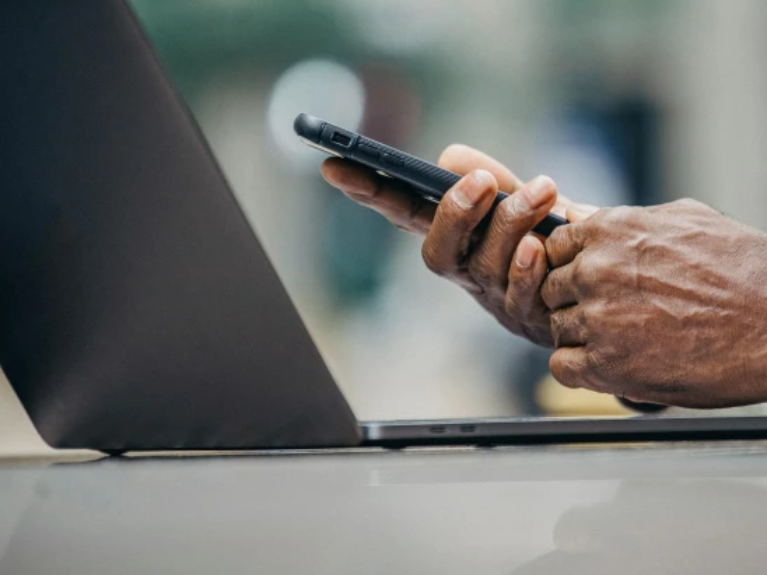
**Question:** How far does the black phone case at pixel 393,164 lie from the point of view of this shot?
1: 67 cm
2: 114 cm
**Answer:** 1

